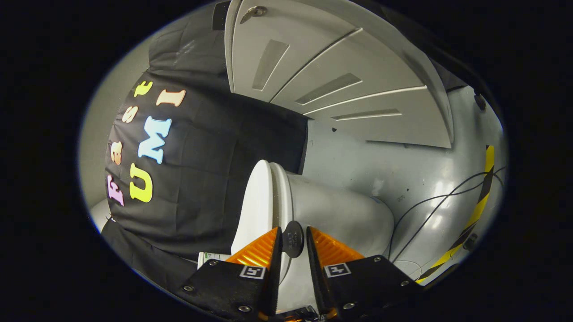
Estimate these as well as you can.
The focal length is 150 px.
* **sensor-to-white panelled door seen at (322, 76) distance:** 18.7 centimeters.
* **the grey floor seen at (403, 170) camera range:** 48.1 centimeters.
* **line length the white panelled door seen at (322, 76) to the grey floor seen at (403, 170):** 53.3 centimeters.
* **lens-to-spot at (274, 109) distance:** 114.0 centimeters.
